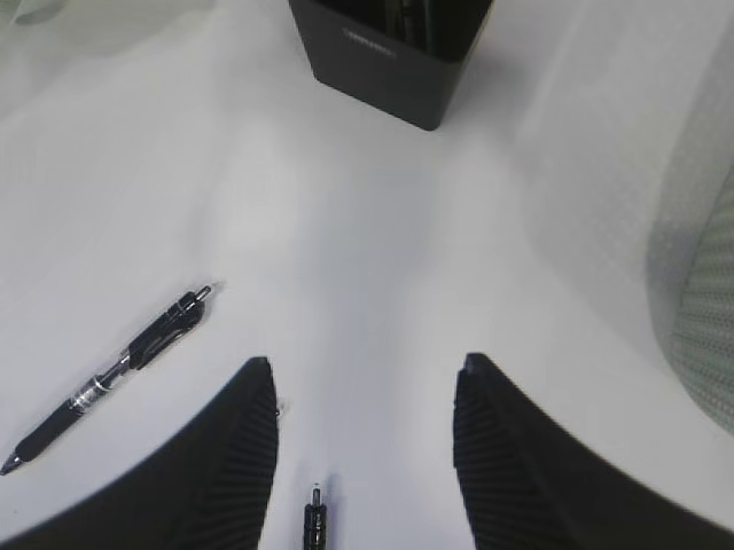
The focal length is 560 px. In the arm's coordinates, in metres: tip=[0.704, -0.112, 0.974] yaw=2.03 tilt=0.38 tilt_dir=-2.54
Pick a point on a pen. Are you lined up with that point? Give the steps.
Pen: pixel (185, 314)
Where the gripper would land: (376, 283)
Offset right in the picture ~ -0.100 m
Offset up in the picture ~ -0.015 m
Picture right, in the arm's axes = (cos(yaw), sin(yaw)) = (cos(2.03), sin(2.03)) = (-0.443, 0.896)
Picture up, in the arm's axes = (-sin(yaw), cos(yaw)) = (-0.896, -0.443)
Move = offset right * picture right + offset up * picture up = -0.100 * (-0.443, 0.896) + (-0.015) * (-0.896, -0.443) = (0.058, -0.083) m
Goal = tip + move = (0.704, -0.112) + (0.058, -0.083) = (0.762, -0.195) m
Distance to move = sqrt(0.058**2 + (-0.083)**2) = 0.101 m
Lined up (within 0.02 m)? 0.101 >= 0.02, so no
